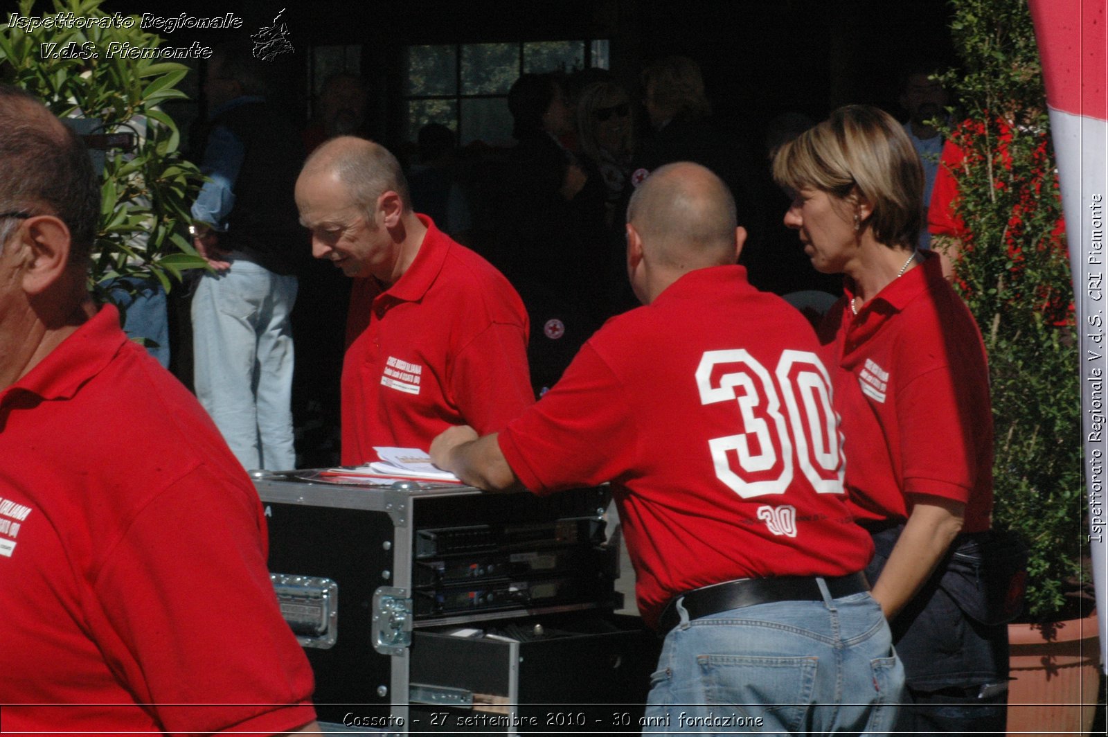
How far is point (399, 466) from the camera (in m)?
5.961
